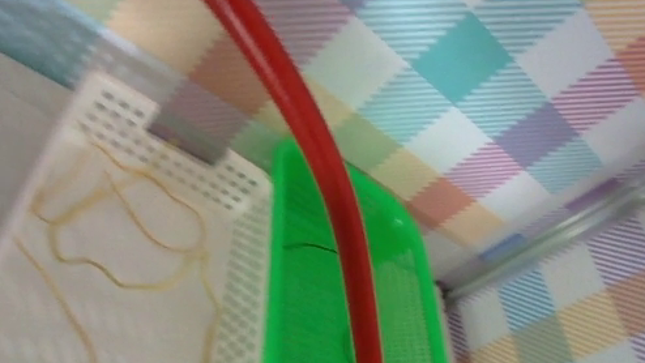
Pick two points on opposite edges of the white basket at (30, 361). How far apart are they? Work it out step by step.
Physical size ≈ 21.1 cm
Edges: (4, 232), (265, 287)
Size in the image = √((265 − 4)² + (287 − 232)²) = 267 px
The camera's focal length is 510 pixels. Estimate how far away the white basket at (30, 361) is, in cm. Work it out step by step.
Depth = focal length × physical size ÷ size in the image = 510 × 21.1 ÷ 267 = 40.3 cm
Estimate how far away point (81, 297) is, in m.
0.43
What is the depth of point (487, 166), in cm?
73.3
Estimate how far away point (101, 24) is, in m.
0.50
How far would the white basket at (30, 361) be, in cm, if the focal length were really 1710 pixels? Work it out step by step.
Depth = focal length × physical size ÷ size in the image = 1710 × 21.1 ÷ 267 = 135.1 cm
